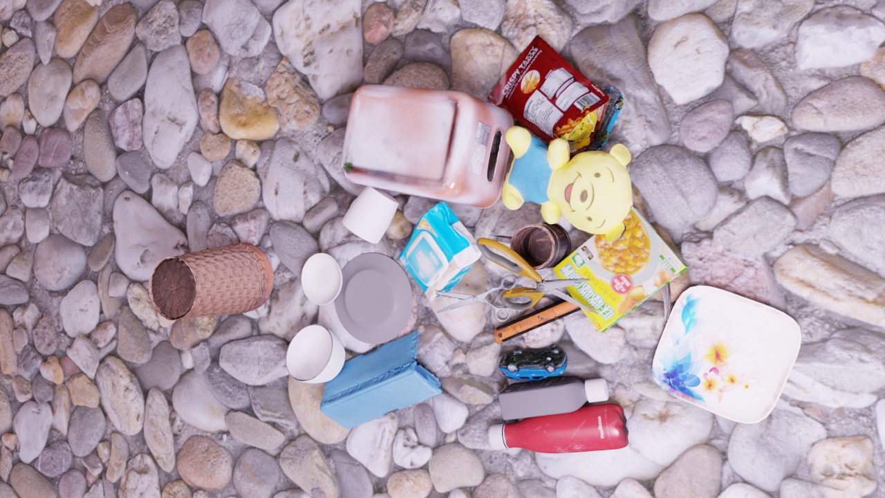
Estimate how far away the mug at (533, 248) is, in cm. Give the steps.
Opposite edges: (495, 238), (569, 239)
True size across the line of sight ≈ 12.4 cm
Size in pixels = √((569 - 495)² + (239 - 238)²) = 74 px
Focal length ≈ 630 px
Distance = focal length · true size / size in pixels = 630 · 12.4 / 74 = 105.6 cm
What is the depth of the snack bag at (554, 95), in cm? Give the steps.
Opposite edges: (507, 70), (607, 137)
True size across the line of sight ≈ 20.1 cm
Size in pixels = √((607 - 507)² + (137 - 70)²) = 120 px
Distance = focal length · true size / size in pixels = 630 · 20.1 / 120 = 105.5 cm
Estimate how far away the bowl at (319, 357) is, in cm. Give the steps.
Opposite edges: (286, 353), (345, 353)
True size across the line of sight ≈ 11.7 cm
Size in pixels = 345 - 286 = 59 px
Distance = focal length · true size / size in pixels = 630 · 11.7 / 59 = 124.9 cm
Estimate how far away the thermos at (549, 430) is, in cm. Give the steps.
Opposite edges: (488, 438), (626, 423)
True size across the line of sight ≈ 23.6 cm
Size in pixels = √((626 - 488)² + (438 - 423)²) = 139 px
Distance = focal length · true size / size in pixels = 630 · 23.6 / 139 = 107.0 cm
